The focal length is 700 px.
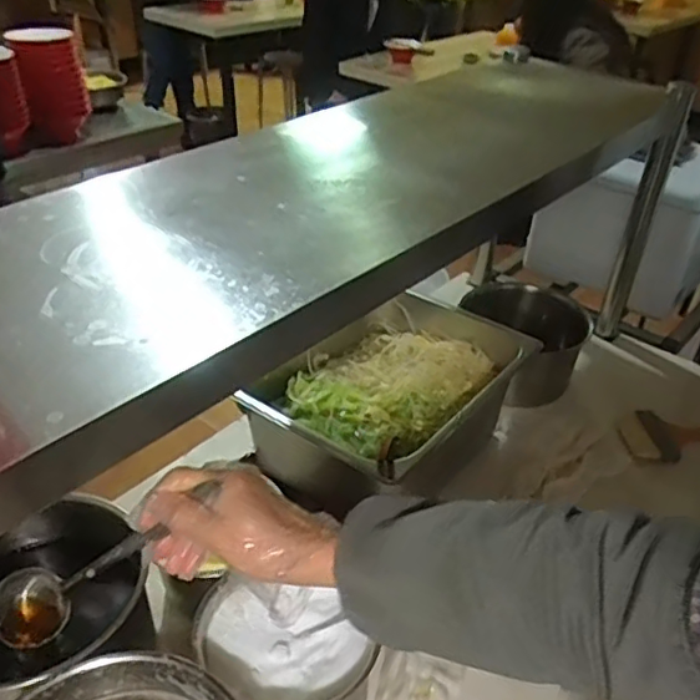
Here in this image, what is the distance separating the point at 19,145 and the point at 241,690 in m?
1.755

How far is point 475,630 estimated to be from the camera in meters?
0.429

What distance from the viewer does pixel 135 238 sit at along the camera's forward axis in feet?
1.815

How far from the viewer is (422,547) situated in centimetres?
43.4

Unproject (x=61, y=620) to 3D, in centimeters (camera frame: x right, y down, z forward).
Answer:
(-24.7, 23.4, 59.8)

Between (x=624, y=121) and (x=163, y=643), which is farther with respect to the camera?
(x=624, y=121)

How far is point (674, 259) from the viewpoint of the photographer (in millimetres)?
1263

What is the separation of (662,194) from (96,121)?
164.8cm

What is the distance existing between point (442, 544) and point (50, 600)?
370 mm

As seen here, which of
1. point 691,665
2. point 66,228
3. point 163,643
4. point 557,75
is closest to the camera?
point 691,665

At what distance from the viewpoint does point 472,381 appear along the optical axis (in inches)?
35.22

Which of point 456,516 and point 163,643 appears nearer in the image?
point 456,516

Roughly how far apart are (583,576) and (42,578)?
1.484 ft

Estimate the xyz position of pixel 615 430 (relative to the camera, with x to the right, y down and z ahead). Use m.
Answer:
(0.368, 0.111, 0.941)

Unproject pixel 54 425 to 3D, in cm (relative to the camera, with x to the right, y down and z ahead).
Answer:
(-15.3, 4.0, 36.9)

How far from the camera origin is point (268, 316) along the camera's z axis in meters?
0.466

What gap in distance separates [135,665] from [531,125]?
3.018 ft

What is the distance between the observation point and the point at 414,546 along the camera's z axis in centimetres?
43.6

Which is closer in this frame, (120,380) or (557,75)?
(120,380)

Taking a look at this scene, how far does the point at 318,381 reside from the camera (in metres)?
0.885

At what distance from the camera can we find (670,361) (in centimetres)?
111.8

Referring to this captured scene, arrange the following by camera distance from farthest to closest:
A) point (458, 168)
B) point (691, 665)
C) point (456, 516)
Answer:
point (458, 168) > point (456, 516) > point (691, 665)

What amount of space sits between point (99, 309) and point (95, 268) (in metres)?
0.064
